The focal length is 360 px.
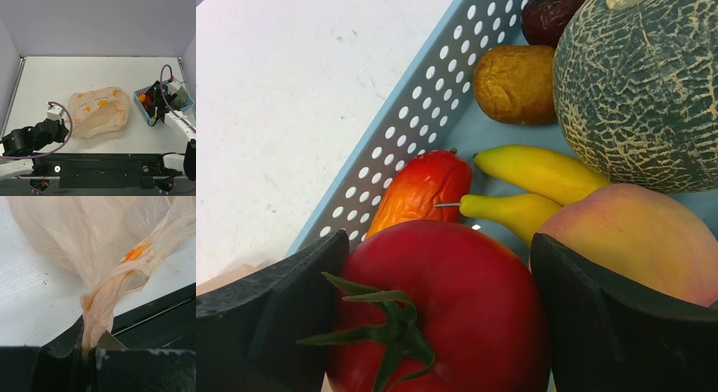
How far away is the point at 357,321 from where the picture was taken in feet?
0.320

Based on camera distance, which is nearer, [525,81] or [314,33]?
[525,81]

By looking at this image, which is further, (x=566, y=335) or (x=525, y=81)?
(x=525, y=81)

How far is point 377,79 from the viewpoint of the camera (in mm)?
315

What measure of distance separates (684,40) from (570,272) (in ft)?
0.322

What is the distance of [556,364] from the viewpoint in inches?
3.62

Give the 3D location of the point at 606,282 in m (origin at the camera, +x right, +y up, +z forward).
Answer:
(0.037, -0.022, 0.090)

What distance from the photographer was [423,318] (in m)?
0.095

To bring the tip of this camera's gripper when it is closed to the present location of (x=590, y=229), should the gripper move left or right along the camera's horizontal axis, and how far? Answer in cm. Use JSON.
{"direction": "right", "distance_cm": 6.2}

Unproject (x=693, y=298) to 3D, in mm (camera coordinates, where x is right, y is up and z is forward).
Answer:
(88, -38, 133)

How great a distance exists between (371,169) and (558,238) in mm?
125

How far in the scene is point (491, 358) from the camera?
90 millimetres

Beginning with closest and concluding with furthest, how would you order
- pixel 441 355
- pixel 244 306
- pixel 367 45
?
pixel 244 306
pixel 441 355
pixel 367 45

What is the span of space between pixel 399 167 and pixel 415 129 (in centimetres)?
2.9

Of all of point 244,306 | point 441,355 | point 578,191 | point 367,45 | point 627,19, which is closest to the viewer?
point 244,306

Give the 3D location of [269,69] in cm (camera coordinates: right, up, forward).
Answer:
(-19.2, 13.0, 35.4)

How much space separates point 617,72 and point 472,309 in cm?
11.3

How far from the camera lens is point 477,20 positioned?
227 millimetres

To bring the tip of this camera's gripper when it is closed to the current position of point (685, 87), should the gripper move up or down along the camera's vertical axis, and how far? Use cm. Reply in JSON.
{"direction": "up", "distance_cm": 5.8}

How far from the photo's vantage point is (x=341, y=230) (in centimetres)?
13.3

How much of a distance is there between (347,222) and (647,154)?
174 millimetres

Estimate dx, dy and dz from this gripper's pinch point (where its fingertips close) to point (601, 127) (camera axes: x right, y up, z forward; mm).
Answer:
(72, 48, 9)

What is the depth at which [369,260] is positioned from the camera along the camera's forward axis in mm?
105

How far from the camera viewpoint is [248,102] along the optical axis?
354 mm

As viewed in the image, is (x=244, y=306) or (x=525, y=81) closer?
(x=244, y=306)

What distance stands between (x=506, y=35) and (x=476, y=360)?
0.234 m

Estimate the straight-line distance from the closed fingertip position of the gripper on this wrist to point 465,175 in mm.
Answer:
87
